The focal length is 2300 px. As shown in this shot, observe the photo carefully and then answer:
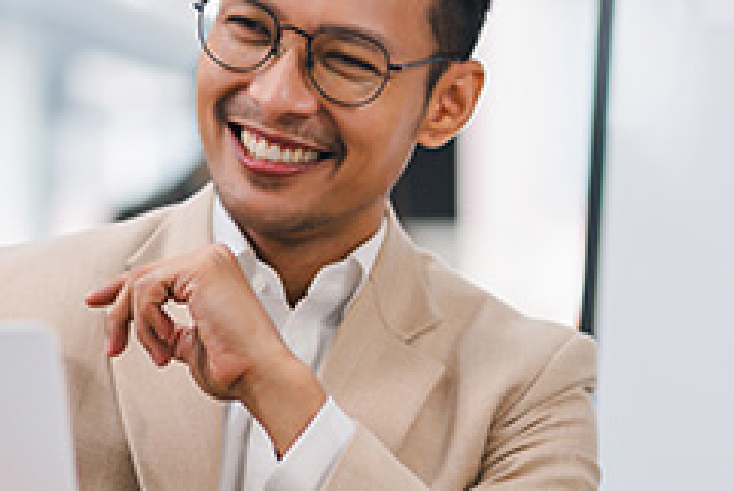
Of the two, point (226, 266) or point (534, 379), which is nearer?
point (226, 266)

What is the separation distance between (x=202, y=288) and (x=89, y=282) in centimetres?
34

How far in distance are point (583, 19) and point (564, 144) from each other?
8.4 inches

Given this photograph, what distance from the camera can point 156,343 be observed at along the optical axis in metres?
1.76

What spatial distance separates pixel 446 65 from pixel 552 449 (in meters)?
0.37

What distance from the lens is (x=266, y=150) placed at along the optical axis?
2022 millimetres

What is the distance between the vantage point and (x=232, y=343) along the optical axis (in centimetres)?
173

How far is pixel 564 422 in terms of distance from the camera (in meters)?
2.09

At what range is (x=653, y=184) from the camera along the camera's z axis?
281 centimetres

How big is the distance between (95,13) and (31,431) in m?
2.99

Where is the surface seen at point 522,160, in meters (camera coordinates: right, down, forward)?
(0.25, -0.14, 3.70)

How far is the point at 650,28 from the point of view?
285 cm

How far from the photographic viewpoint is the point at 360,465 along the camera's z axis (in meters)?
1.67

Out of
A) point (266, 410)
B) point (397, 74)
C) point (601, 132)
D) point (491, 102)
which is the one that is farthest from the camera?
point (491, 102)

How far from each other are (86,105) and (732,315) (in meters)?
1.83

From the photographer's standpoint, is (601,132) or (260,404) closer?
(260,404)

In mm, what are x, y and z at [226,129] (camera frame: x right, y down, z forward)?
(-122, -101, 2031)

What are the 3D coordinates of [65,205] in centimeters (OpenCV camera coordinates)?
(-55, -7, 424)

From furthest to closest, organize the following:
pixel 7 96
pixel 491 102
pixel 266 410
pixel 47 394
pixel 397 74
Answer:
1. pixel 7 96
2. pixel 491 102
3. pixel 397 74
4. pixel 266 410
5. pixel 47 394

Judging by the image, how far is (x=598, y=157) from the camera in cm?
285

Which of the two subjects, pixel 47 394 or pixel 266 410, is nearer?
pixel 47 394

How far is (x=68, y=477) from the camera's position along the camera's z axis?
1343 mm

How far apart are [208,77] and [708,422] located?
3.14 feet
